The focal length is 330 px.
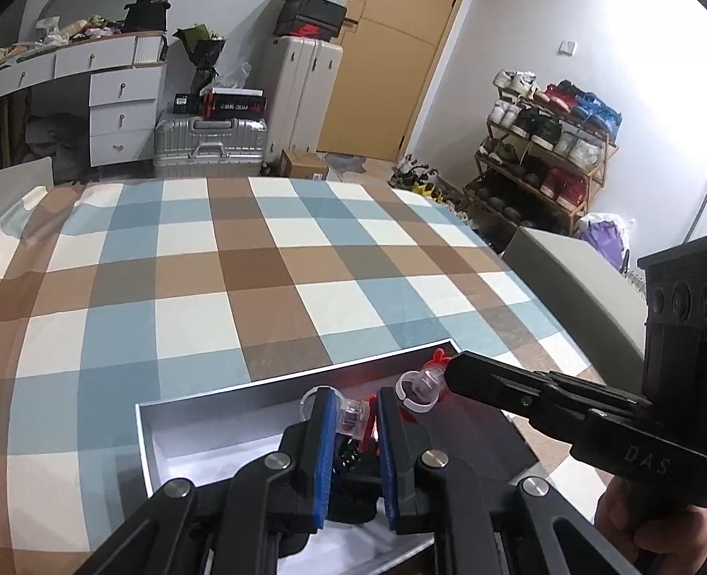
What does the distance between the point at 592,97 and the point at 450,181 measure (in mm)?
1190

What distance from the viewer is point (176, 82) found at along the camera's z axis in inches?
52.40

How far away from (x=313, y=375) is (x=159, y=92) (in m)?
1.550

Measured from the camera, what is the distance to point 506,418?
0.161 m

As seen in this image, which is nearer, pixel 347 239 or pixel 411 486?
pixel 411 486

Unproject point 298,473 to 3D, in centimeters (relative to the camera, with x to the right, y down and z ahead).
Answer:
(-1.4, 4.6, 7.2)

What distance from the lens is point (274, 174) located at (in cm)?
151.3

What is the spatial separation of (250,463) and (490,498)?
62 millimetres

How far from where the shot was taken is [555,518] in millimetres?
47

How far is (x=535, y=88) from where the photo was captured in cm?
121.4

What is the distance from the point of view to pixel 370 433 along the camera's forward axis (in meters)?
0.120

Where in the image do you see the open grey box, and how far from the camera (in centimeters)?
(184, 422), 13.1 centimeters

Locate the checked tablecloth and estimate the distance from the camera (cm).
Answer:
(259, 272), 30.1 cm

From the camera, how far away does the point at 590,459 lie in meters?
0.082

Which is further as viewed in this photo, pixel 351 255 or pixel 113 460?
pixel 351 255

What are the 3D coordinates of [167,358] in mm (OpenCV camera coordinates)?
(-132, 47, 201)

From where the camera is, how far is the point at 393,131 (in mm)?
2245

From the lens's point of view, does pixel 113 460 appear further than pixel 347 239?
No

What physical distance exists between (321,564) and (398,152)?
257.8 cm
